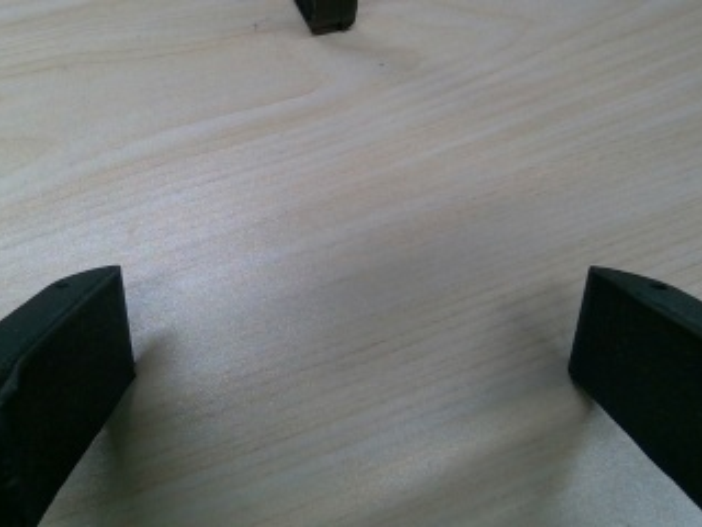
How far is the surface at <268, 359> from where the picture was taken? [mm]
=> 117 mm
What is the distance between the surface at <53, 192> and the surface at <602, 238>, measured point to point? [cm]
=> 15.9 cm
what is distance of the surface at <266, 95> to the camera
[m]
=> 0.154 m
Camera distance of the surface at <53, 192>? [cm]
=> 13.3 cm
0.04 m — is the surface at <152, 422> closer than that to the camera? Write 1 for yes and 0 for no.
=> 0
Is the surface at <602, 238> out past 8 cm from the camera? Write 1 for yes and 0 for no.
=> 1
